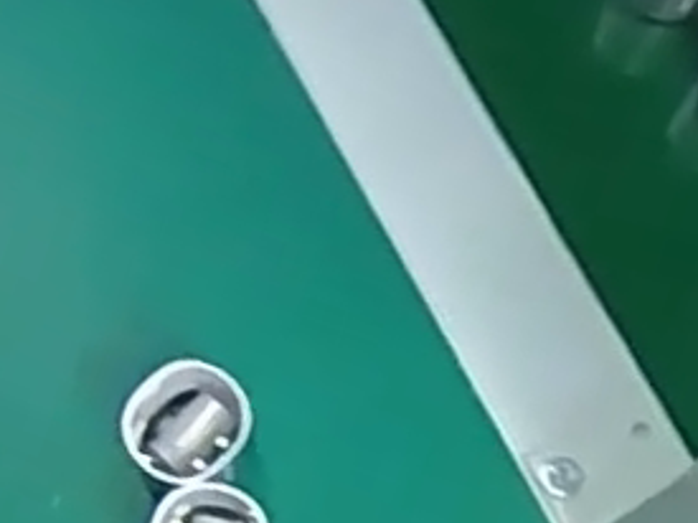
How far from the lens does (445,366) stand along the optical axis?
421mm

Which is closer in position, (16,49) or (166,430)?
(166,430)

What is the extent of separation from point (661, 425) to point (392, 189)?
99 millimetres

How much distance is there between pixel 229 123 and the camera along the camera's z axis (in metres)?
0.44

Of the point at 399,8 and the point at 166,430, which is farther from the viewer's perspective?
the point at 399,8

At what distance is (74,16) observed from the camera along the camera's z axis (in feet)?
1.49

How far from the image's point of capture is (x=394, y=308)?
1.396 feet

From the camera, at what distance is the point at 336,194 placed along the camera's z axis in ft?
1.44

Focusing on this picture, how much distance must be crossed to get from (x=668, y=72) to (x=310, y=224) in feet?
0.44

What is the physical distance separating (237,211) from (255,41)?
0.05m

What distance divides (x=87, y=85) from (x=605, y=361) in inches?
6.47

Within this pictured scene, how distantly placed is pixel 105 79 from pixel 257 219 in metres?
0.06

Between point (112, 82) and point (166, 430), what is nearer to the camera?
point (166, 430)

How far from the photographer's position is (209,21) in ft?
1.49

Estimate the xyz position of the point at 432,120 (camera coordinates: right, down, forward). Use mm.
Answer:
(23, -40, 451)

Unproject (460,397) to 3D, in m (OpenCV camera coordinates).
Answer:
(0.029, 0.036, 0.418)

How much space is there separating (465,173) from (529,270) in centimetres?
3.3

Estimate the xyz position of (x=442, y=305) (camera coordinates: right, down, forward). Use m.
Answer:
(0.025, 0.012, 0.433)

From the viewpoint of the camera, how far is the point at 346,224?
0.43 m

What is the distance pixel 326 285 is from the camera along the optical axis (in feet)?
1.40

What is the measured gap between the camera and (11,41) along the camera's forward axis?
1.481 ft
